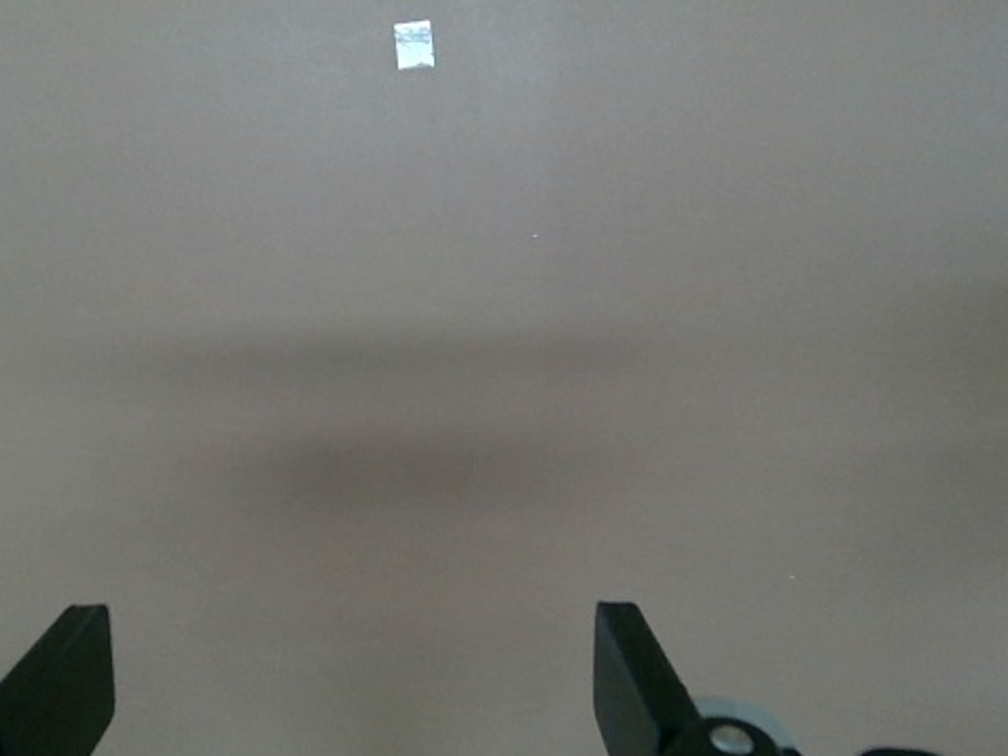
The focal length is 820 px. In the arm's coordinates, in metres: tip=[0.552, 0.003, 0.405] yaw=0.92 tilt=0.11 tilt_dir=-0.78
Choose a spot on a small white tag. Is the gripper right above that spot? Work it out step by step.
Small white tag: pixel (414, 47)
Spot straight below the gripper: (398, 286)
Gap right in the picture ≈ 0.013 m
Gap up in the picture ≈ 0.159 m
Picture right, in the arm's axes = (cos(yaw), sin(yaw)) = (cos(0.92), sin(0.92)) = (0.606, 0.796)
Picture up, in the arm's axes = (-sin(yaw), cos(yaw)) = (-0.796, 0.606)
Move = gap right · picture right + gap up · picture up = 0.013 · (0.606, 0.796) + 0.159 · (-0.796, 0.606) = (-0.119, 0.107) m
Target = tip + move = (0.552, 0.003) + (-0.119, 0.107) = (0.433, 0.110) m
Distance to move = √((-0.119)² + 0.107²) = 0.160 m
Lined up (within 0.02 m)? 0.160 ≥ 0.02, so no
